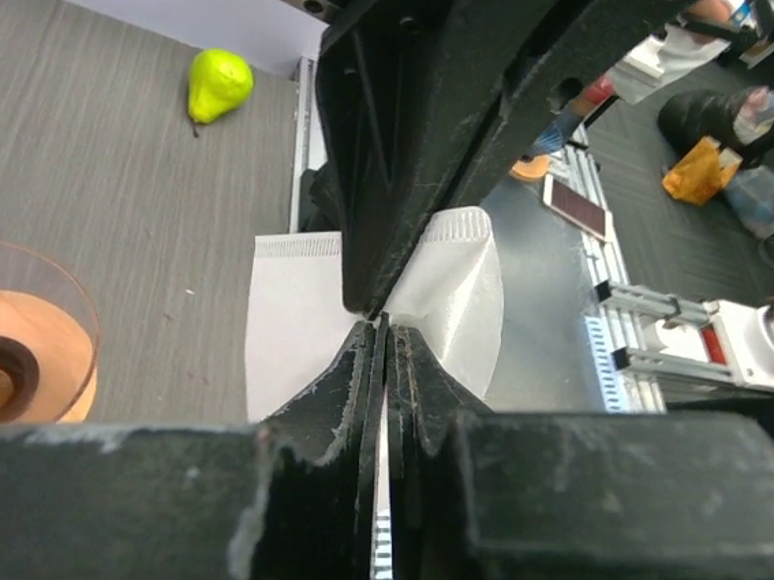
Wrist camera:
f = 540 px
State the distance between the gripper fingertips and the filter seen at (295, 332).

1.4 inches.

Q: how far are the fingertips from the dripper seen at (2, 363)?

12.0 inches.

